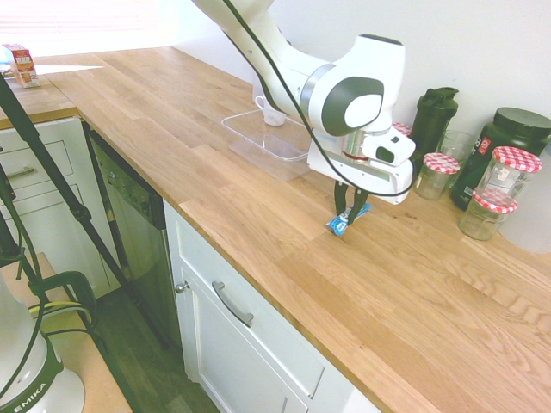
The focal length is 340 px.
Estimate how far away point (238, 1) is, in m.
0.300
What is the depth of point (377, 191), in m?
0.591
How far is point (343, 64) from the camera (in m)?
0.452
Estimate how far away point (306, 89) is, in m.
0.461
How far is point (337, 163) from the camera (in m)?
0.622
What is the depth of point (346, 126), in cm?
45.8
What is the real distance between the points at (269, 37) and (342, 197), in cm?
32.5
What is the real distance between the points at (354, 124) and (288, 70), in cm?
12.7
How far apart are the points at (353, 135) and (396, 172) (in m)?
0.092
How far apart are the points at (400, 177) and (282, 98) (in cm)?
22.7
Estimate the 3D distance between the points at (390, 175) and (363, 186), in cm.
5.6
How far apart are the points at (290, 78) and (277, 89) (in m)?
0.029
